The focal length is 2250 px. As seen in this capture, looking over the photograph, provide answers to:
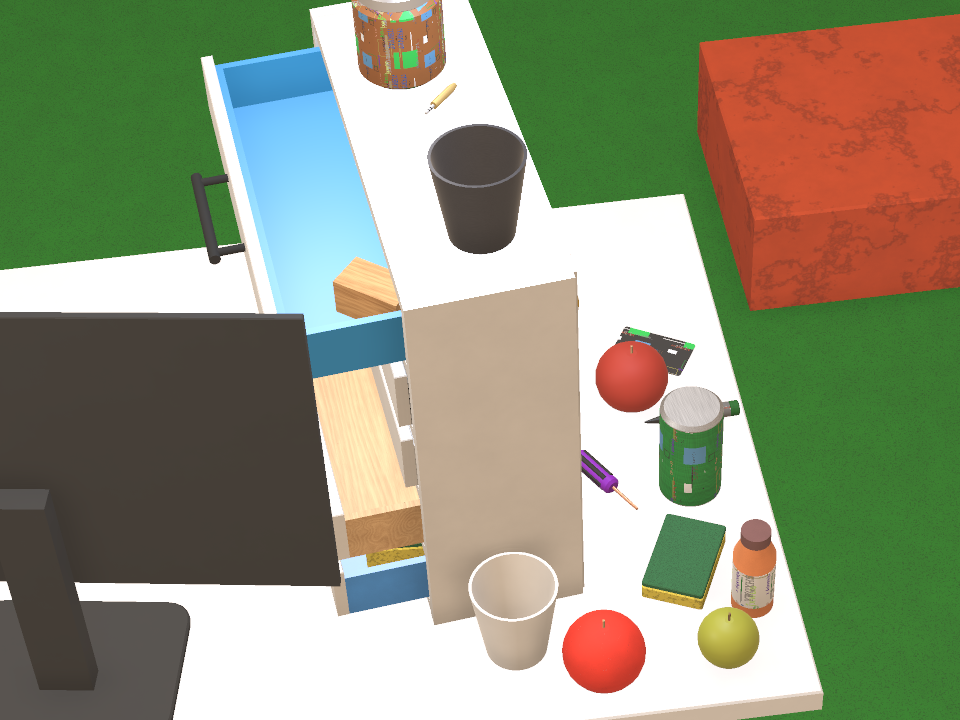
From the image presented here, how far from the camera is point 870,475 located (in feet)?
11.42

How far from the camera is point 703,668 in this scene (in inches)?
87.73

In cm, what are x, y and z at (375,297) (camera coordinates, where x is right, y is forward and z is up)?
(-9.5, 205.5, 5.7)

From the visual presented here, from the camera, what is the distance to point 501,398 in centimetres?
208.0

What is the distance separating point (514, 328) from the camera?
2.02 m

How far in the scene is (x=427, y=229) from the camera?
2.05 m

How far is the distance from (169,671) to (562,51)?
7.487 feet

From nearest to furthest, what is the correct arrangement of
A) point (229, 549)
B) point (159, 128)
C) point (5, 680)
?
point (229, 549)
point (5, 680)
point (159, 128)

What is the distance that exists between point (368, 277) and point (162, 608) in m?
0.46

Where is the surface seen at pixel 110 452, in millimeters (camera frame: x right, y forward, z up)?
(-332, 2023, -83)

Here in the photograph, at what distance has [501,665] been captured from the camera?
2.24 metres

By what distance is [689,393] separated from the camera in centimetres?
233.0

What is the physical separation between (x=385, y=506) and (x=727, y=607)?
35.3cm

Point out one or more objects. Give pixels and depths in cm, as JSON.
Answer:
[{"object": "bottle", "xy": [754, 569], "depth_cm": 221.7}, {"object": "sponge", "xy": [684, 561], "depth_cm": 229.6}]

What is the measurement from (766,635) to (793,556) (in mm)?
1132

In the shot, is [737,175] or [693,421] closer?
[693,421]

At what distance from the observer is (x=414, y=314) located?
78.02 inches

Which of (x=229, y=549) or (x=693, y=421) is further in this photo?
(x=693, y=421)
